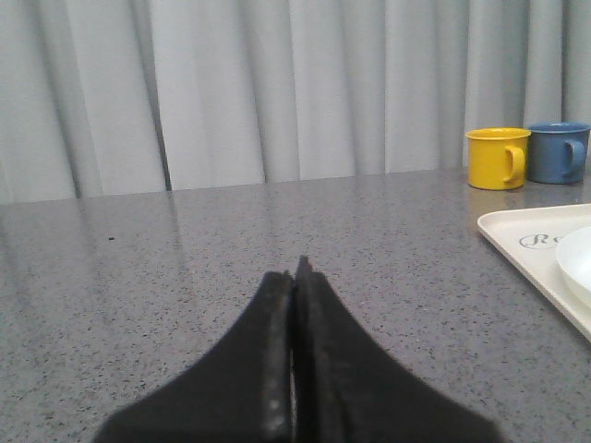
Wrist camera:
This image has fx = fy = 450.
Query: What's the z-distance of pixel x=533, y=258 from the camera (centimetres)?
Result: It's roughly 37.6 cm from the lens.
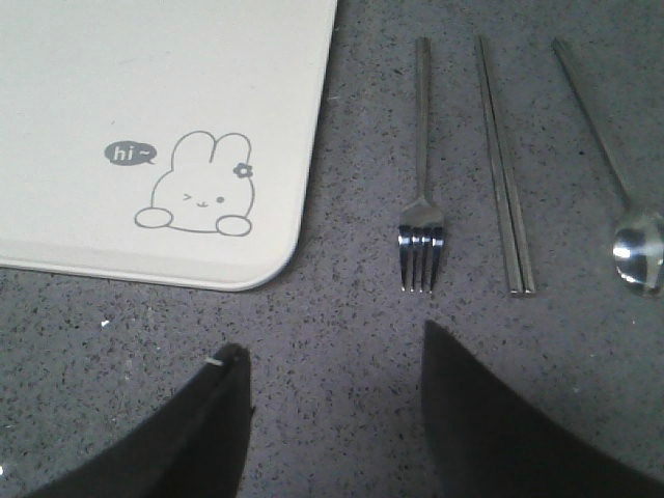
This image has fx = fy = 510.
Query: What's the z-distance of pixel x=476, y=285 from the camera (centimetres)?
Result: It's roughly 27.4 cm from the lens.
